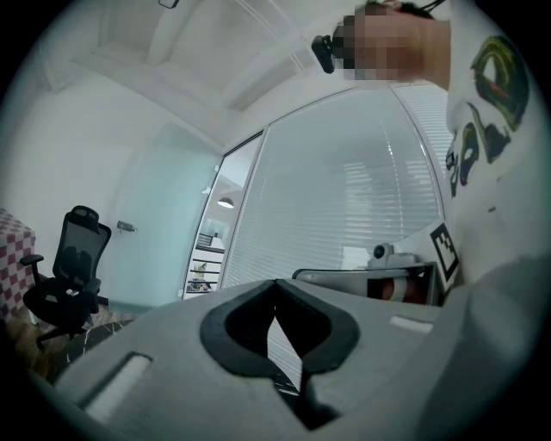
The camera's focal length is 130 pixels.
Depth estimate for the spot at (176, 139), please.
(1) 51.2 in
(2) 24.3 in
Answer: (1)
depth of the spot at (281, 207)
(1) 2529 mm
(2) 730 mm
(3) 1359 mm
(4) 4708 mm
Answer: (2)
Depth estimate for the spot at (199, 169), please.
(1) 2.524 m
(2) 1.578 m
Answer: (2)
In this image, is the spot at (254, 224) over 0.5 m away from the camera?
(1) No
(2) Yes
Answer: (2)
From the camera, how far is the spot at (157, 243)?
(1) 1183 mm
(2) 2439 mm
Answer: (1)
